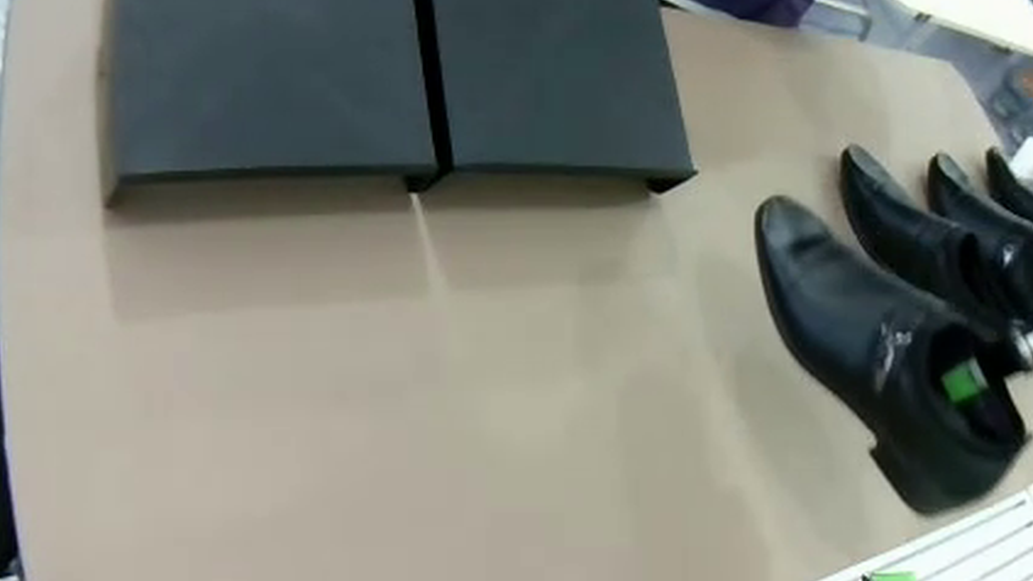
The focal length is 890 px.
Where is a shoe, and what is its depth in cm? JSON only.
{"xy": [873, 338], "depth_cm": 58.3}
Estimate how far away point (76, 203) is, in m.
0.502
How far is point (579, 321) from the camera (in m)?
0.665
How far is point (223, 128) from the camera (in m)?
0.503
